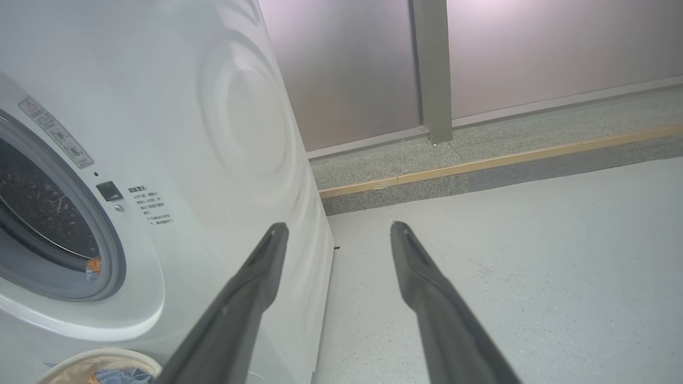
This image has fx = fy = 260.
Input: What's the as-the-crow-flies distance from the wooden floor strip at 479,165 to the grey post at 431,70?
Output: 39.5 cm.
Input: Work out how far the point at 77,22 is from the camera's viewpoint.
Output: 19.2 cm.
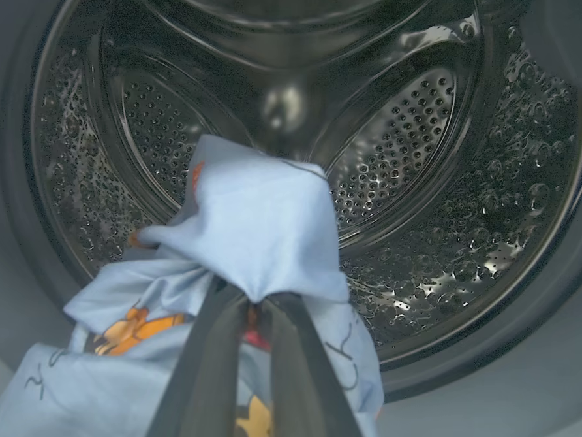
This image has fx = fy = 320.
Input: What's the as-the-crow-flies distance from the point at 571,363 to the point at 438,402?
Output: 8.0 cm.
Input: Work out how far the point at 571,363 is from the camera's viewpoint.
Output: 15.9 cm.
